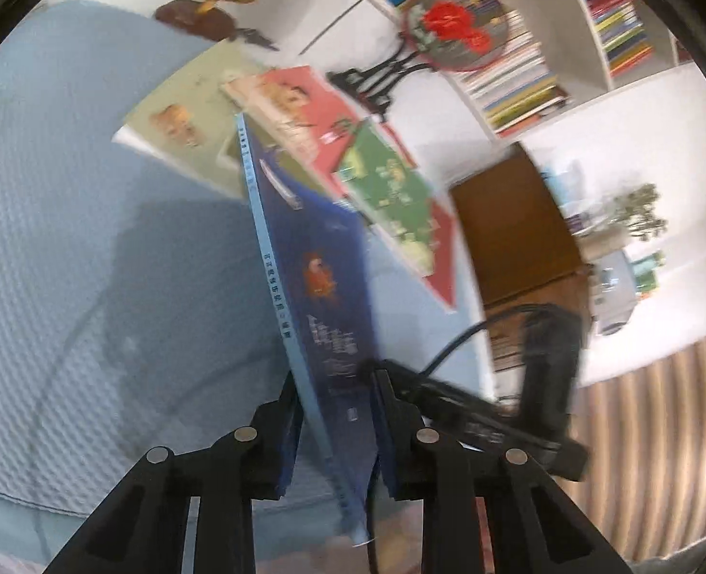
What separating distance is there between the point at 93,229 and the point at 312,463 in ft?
0.622

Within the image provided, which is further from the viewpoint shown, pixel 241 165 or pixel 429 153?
pixel 429 153

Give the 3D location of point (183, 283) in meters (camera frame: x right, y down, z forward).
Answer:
(-0.091, -0.003, 0.142)

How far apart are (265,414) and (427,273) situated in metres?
0.286

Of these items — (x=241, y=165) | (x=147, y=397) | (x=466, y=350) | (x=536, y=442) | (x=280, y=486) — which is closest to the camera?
(x=280, y=486)

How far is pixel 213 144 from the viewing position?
7.25 inches

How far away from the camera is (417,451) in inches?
2.85

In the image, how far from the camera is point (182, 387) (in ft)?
0.404

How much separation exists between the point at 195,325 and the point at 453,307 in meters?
0.334

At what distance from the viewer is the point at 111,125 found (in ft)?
0.416

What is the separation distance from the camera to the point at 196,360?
13.4 cm

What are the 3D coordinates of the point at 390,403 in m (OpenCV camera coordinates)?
(0.013, 0.040, 0.097)

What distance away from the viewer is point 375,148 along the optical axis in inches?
14.82

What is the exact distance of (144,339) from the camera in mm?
116

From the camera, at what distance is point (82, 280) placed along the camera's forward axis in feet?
0.325

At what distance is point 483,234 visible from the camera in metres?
0.640

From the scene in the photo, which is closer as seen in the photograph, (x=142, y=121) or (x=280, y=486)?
(x=280, y=486)

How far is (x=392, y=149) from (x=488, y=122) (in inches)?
13.24

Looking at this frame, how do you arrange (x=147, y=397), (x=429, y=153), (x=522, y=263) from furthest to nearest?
(x=429, y=153) > (x=522, y=263) > (x=147, y=397)

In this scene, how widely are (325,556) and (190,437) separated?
0.417 ft

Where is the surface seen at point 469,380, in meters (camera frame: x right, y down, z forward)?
(0.165, 0.129, 0.380)

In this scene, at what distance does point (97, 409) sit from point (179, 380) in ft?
0.153

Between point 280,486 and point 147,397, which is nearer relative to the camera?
point 280,486
